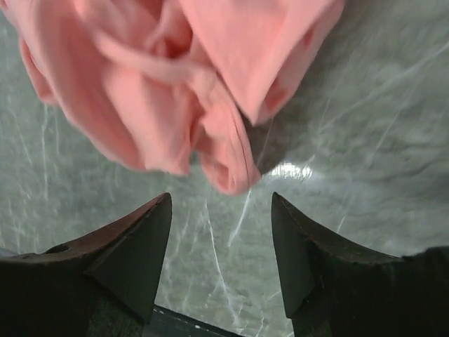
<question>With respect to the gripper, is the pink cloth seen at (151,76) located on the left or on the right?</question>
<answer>left</answer>
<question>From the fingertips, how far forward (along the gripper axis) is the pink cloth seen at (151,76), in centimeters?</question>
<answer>6.8</answer>
